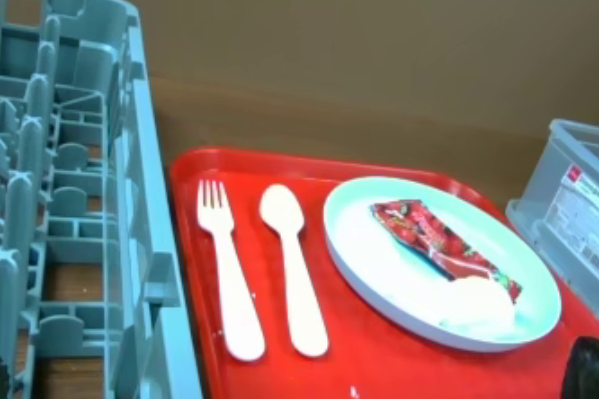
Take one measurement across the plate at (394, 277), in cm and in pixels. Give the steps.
Physical span ≈ 17.9 cm
Edge pixels: (325, 200), (549, 331)
Apparent span = √((549 - 325)² + (331 - 200)²) = 259 px
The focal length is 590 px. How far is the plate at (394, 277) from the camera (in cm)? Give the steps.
Distance = focal length × physical span / apparent span = 590 × 17.9 / 259 = 40.8 cm
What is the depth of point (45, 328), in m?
0.26
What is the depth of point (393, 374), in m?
0.34
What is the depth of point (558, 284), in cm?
45.4
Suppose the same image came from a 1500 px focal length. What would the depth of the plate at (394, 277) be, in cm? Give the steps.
Distance = focal length × physical span / apparent span = 1500 × 17.9 / 259 = 103.7 cm
